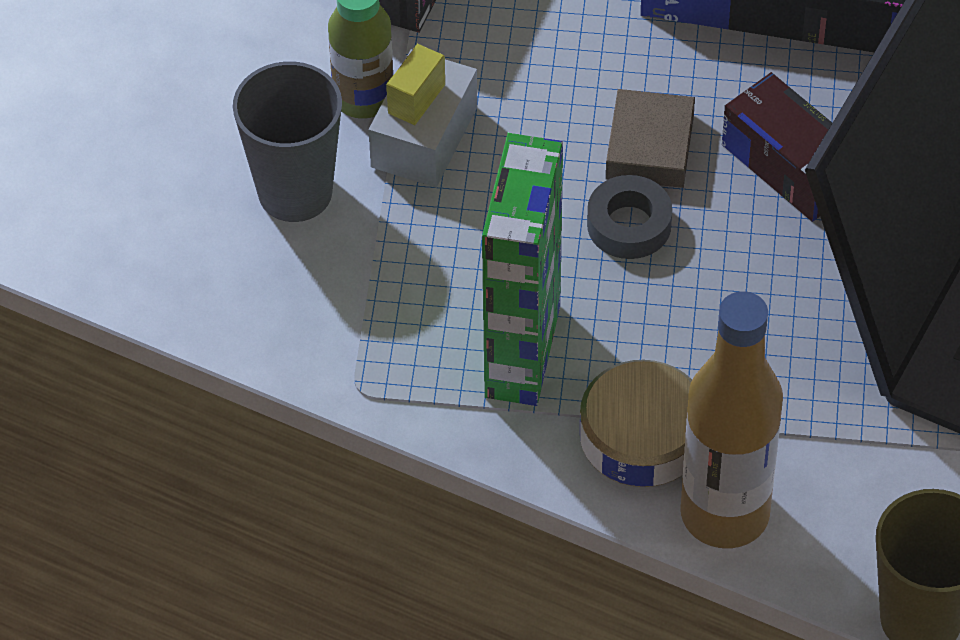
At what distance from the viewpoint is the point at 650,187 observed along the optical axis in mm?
2413

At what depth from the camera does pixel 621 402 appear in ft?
7.511

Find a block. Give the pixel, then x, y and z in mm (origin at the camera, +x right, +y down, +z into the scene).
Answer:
(430,134), at (-35, -131, 2411)

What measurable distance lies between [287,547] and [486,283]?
31.67 inches

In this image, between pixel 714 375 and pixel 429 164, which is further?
pixel 429 164

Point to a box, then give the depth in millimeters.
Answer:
(776, 138), 2401 millimeters

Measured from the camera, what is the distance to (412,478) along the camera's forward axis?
3017 millimetres

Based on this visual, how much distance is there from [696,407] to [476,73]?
39.4 centimetres

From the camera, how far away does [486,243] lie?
218.7 centimetres

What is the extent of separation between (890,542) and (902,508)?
1.11 inches

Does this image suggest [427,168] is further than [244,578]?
No

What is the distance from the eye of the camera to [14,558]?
2973 mm

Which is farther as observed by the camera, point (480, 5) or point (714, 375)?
point (480, 5)

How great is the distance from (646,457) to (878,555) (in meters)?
0.189

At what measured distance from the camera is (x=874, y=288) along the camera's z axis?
2267mm

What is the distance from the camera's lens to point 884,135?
2.241 meters

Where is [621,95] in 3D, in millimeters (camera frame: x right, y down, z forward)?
(102, -162, 2457)

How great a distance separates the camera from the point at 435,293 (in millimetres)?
2385

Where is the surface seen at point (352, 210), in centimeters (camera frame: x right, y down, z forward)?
(-9.1, -7.8, 243.1)
